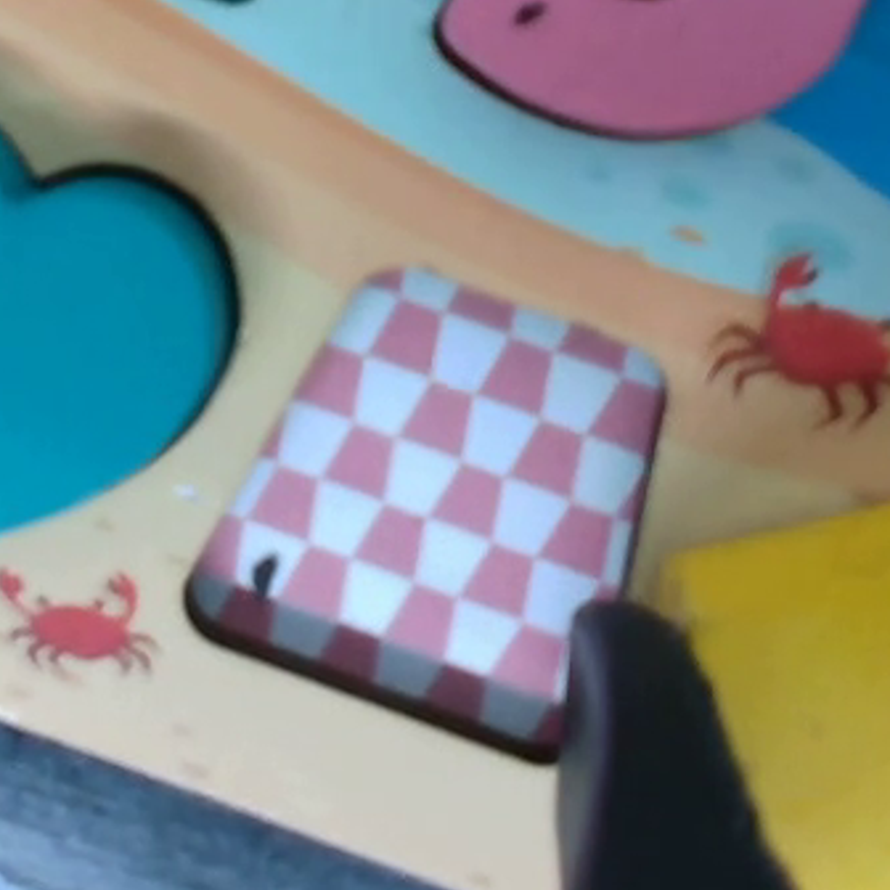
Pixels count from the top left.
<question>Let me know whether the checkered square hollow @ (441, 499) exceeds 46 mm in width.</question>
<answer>no</answer>
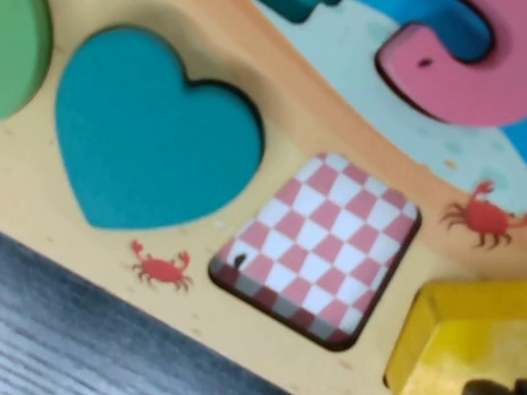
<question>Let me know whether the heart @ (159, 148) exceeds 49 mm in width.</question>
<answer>no</answer>
